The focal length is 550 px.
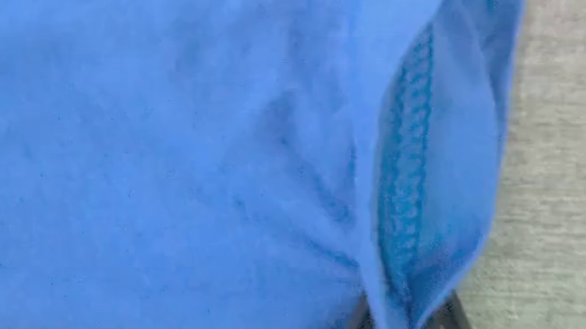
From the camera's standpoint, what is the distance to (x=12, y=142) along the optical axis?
0.120 metres

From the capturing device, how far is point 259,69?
108 millimetres

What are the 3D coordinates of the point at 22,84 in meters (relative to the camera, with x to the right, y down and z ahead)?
(-0.052, -0.015, 0.120)

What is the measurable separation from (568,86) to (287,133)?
5.5cm

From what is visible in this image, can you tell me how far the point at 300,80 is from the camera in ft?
0.348

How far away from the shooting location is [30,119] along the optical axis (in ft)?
0.393

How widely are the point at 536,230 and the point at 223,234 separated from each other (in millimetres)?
60

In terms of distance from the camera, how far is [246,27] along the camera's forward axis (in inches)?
4.31

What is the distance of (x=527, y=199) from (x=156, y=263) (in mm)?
72

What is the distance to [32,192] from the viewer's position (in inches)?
4.66

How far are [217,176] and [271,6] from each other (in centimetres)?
3.4

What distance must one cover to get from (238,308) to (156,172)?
3.1 centimetres

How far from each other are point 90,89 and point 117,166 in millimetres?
16

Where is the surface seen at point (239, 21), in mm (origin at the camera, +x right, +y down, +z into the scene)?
(-9, -27, 110)

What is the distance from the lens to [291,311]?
0.103 m

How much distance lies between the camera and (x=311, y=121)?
10.4 cm

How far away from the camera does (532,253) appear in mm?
97

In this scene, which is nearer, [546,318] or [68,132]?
[546,318]

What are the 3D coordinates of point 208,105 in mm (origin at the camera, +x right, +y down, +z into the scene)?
(-15, -11, 110)
